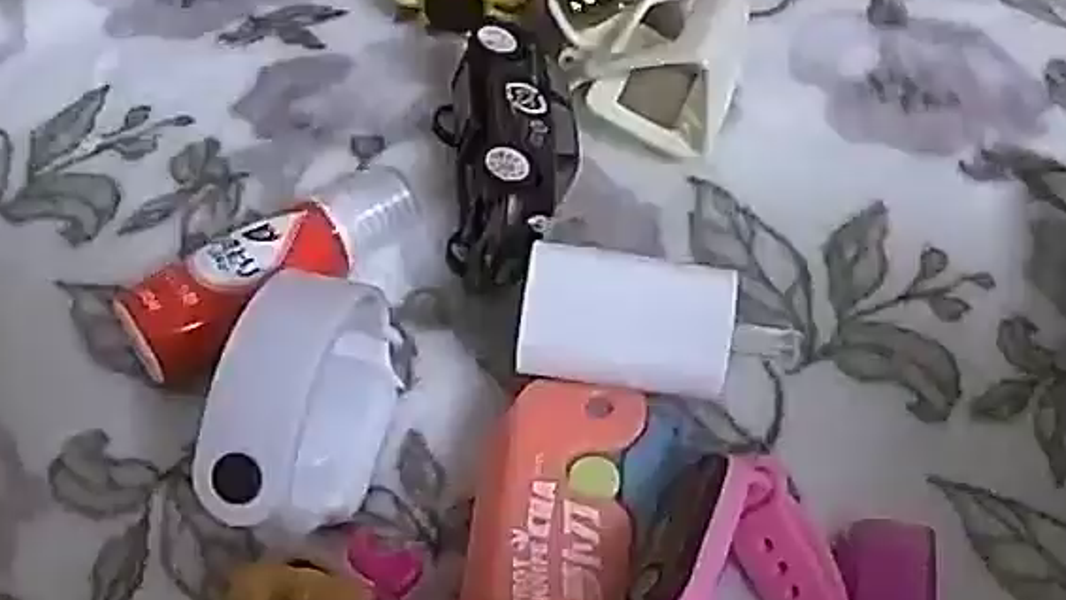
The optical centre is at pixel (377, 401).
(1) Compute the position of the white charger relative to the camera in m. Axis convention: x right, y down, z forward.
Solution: (0.048, -0.022, 0.219)
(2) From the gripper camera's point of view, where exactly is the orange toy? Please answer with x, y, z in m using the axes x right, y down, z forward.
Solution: (0.031, 0.021, 0.214)
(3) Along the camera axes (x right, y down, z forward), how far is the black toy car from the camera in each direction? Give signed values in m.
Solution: (0.030, -0.064, 0.253)
